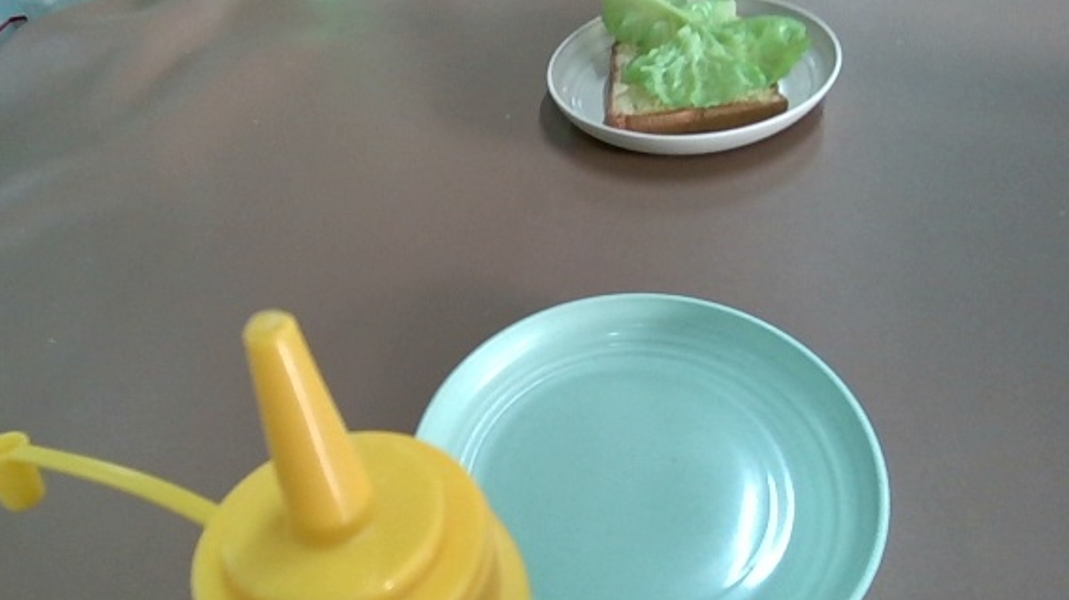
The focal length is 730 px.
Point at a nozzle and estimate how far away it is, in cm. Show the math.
Position in the image: (319, 465)
Endpoints: (274, 310), (341, 538)
Size in pixels = √((341 - 274)² + (538 - 310)²) = 238 px
Actual size ≈ 3.1 cm
Depth = focal length × actual size / size in pixels = 730 × 3.1 / 238 = 9.5 cm
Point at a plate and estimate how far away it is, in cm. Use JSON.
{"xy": [682, 471], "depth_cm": 32.8}
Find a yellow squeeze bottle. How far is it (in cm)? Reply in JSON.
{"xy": [360, 587], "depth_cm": 9.1}
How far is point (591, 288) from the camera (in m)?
0.421
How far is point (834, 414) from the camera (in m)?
0.315
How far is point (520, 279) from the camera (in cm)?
43.6
